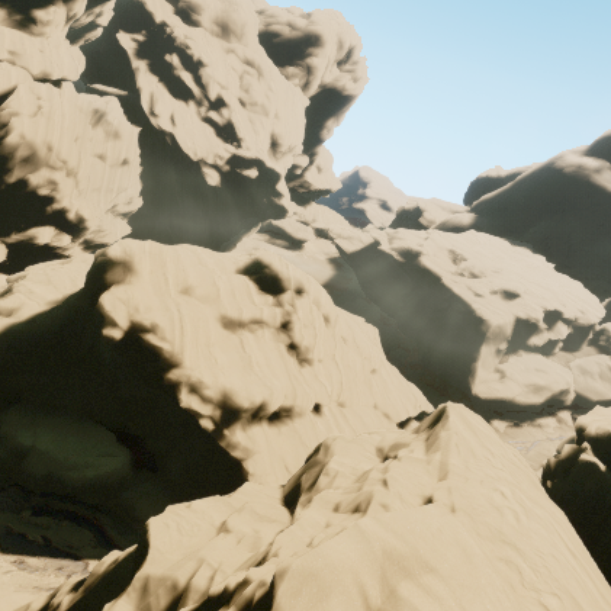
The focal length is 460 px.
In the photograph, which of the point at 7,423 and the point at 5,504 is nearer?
the point at 5,504

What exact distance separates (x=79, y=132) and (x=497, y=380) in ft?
152

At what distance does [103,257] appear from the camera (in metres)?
22.7

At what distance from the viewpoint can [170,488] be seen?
23764 mm

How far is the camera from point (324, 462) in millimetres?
15474

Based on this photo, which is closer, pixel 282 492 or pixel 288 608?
pixel 288 608

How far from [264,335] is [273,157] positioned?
49.0 meters

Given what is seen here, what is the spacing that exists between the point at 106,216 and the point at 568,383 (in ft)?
168

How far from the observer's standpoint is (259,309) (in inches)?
996

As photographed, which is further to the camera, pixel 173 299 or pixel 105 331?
pixel 173 299

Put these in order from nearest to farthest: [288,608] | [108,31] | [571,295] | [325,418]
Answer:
[288,608] < [325,418] < [571,295] < [108,31]

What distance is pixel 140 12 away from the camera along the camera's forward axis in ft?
202

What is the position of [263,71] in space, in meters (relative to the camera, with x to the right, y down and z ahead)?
(-6.01, -34.34, 65.41)

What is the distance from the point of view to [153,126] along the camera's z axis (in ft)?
185

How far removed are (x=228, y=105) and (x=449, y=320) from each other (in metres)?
40.0

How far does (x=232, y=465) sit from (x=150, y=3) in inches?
2556

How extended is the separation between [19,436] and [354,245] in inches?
1892

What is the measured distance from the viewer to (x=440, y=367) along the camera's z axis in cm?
4805

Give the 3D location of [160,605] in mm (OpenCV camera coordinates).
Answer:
(-3207, 6714, 11655)

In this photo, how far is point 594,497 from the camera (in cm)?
1846

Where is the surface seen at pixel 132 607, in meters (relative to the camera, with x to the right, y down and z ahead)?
(-3.88, 6.83, 11.87)

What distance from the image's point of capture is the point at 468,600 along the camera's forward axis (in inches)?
312

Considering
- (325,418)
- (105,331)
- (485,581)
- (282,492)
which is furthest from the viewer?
(325,418)
